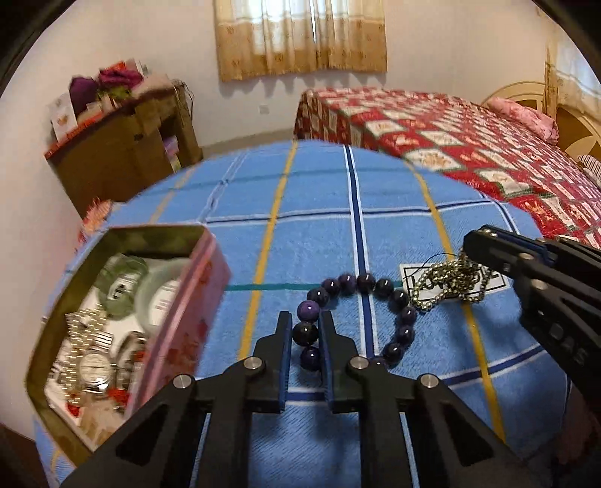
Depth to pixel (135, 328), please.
~14.8cm
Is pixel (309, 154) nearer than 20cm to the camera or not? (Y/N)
N
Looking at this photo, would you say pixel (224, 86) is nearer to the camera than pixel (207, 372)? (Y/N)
N
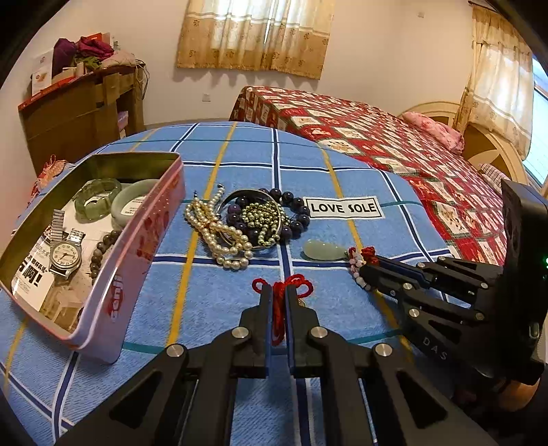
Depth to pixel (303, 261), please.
~18.0cm
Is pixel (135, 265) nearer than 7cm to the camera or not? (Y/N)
N
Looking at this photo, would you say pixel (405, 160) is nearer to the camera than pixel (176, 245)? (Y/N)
N
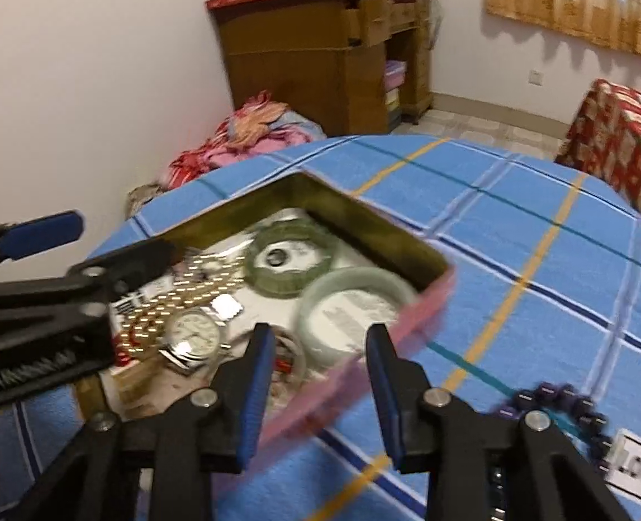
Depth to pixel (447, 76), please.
~185.6cm
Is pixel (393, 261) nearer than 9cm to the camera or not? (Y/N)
N
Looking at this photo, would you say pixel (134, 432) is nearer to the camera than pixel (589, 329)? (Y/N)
Y
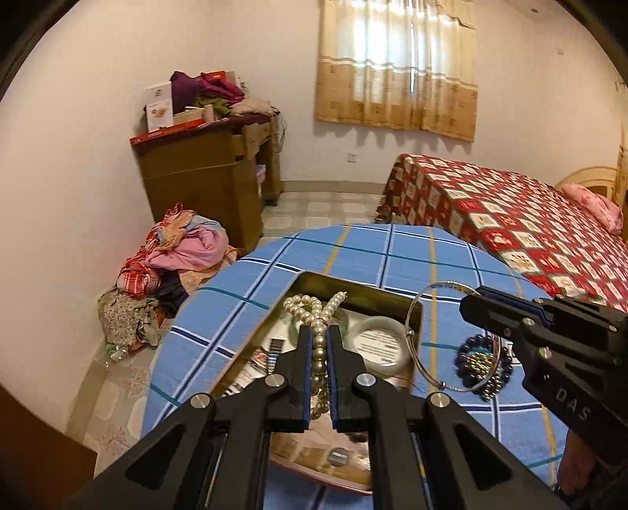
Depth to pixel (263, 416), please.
~6.2cm
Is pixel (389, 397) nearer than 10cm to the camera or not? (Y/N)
Y
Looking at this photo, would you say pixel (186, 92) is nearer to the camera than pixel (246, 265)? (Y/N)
N
